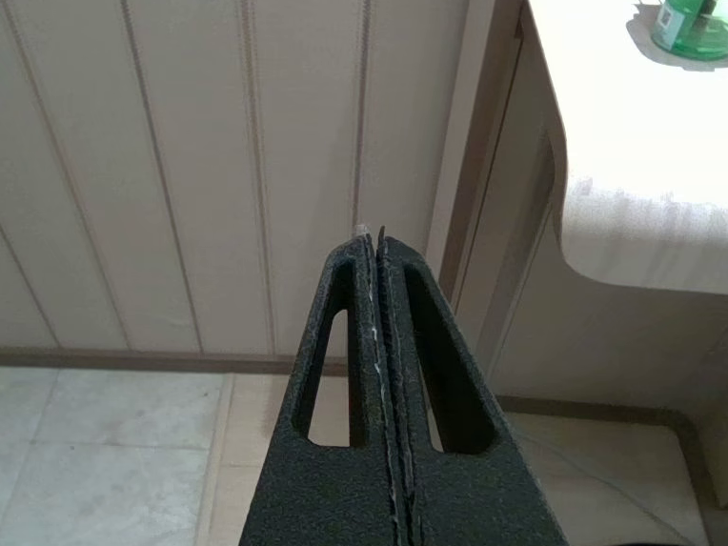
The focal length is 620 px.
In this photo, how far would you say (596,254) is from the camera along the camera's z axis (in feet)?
1.063

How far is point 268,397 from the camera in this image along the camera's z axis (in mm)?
1021

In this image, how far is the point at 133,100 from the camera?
674 millimetres

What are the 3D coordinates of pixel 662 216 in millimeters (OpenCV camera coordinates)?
(142, -27, 311)

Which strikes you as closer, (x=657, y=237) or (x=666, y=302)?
(x=657, y=237)

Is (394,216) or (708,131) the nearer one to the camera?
(708,131)

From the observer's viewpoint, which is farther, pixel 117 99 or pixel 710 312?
pixel 710 312

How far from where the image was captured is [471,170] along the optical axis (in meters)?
0.539

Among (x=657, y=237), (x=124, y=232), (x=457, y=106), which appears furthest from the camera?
(x=124, y=232)

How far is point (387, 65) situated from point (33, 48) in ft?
1.205

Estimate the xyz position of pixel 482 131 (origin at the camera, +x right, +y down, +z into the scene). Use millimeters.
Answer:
(93, -112, 508)

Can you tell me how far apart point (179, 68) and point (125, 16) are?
0.235 ft

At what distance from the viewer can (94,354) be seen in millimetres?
998

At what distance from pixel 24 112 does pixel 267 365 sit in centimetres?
53.3

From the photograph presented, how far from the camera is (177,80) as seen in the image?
25.97 inches

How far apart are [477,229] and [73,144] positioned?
47.5cm

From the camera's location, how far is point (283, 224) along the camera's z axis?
0.815 meters

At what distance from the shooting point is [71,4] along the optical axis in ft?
1.950

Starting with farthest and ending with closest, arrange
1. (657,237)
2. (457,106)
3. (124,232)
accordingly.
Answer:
1. (124,232)
2. (457,106)
3. (657,237)

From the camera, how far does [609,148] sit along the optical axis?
318 millimetres

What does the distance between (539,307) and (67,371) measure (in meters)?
0.752

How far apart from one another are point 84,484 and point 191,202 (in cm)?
45.4

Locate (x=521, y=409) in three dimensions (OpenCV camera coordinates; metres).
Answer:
(0.256, 0.225, 1.050)
